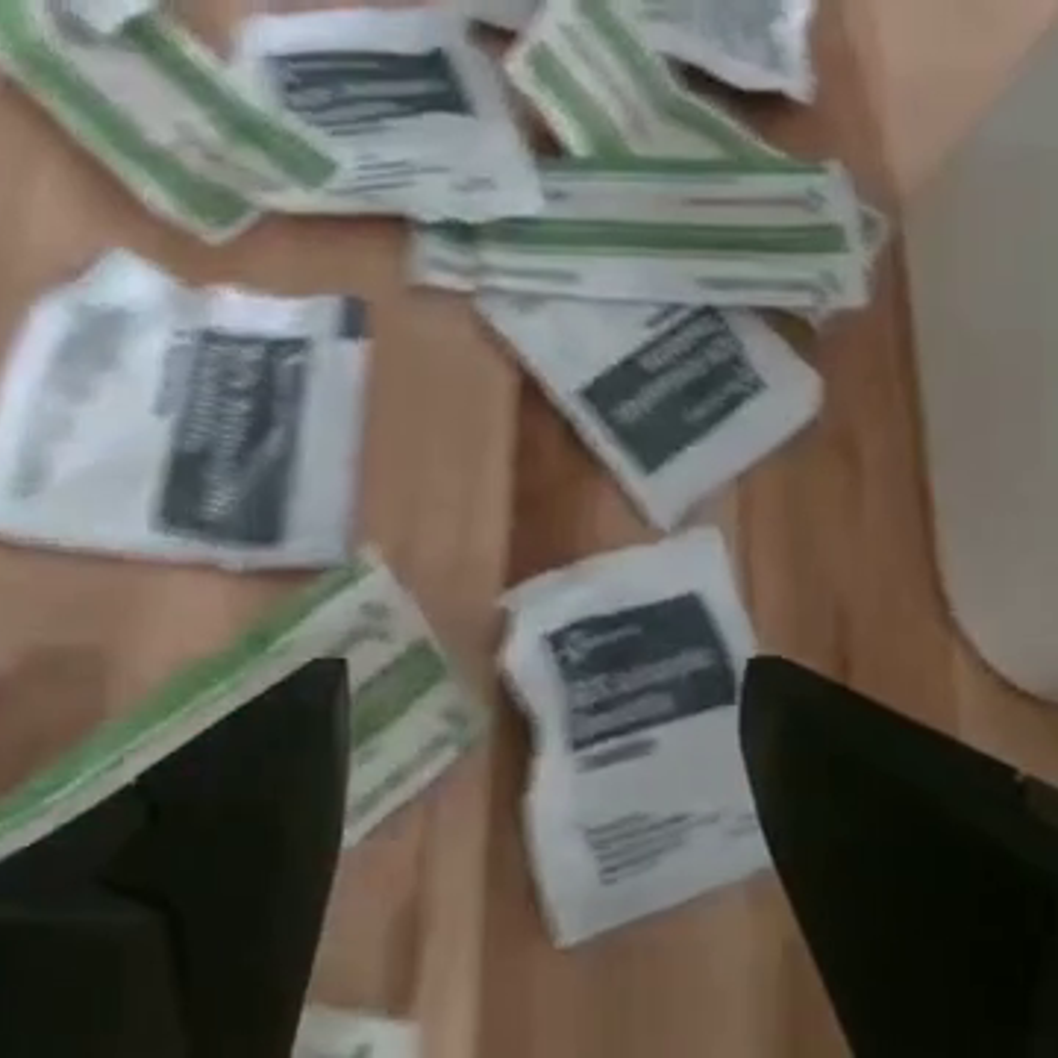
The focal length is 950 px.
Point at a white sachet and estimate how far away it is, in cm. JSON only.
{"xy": [624, 650], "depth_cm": 15.4}
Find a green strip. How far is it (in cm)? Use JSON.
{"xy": [207, 677], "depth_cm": 13.7}
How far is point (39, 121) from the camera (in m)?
0.163
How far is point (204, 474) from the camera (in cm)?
14.6
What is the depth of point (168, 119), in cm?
16.8
